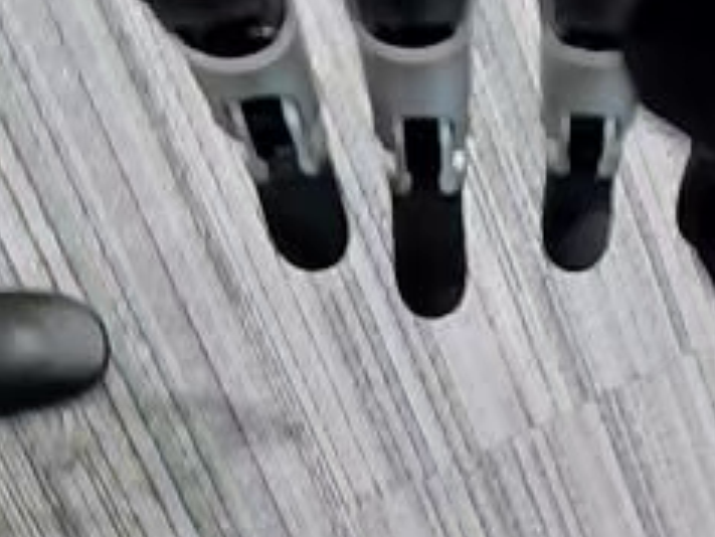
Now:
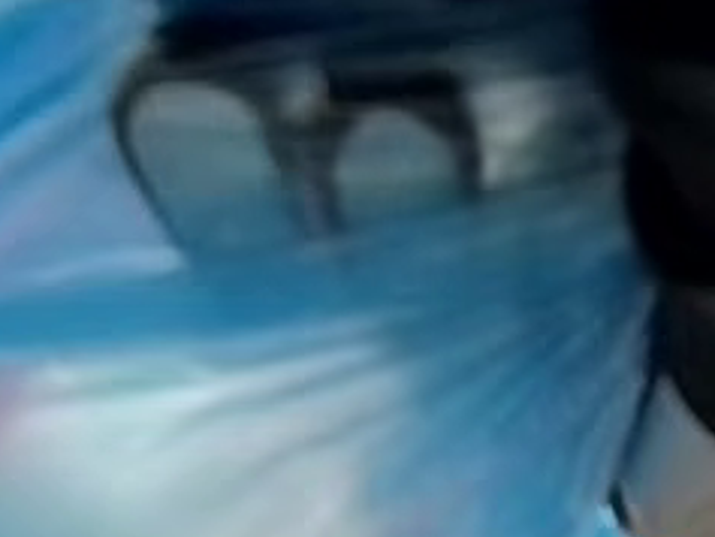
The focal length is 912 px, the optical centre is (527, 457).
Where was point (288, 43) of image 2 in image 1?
moved
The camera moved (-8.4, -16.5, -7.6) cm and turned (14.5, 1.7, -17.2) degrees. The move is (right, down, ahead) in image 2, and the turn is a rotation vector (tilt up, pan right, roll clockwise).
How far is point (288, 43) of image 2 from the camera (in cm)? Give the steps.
Match in image 1: it moved, so can't triangulate
Depth by eye ≈ 8.1 cm
